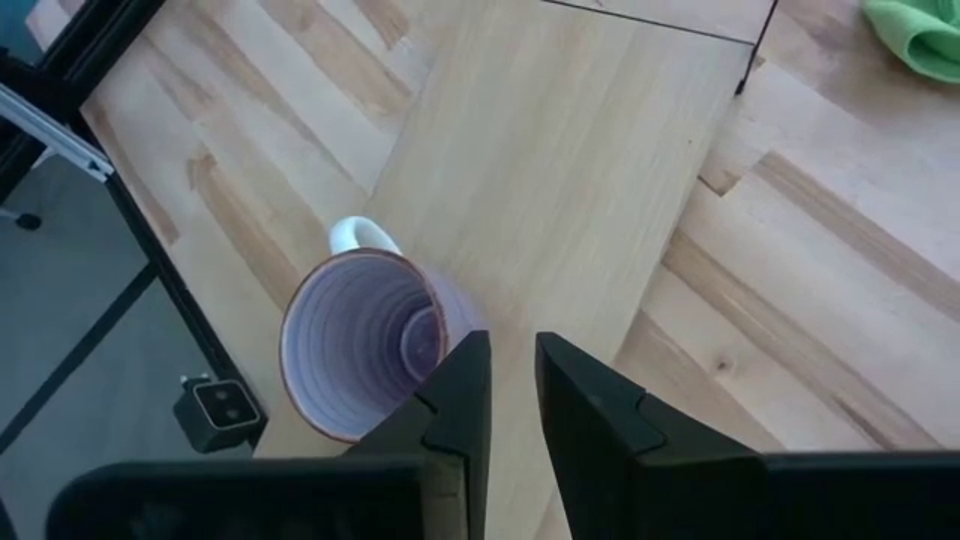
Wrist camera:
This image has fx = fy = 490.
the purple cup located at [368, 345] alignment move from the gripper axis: 7.5 cm left / 8.5 cm down
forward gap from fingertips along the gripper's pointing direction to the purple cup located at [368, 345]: 15.2 cm
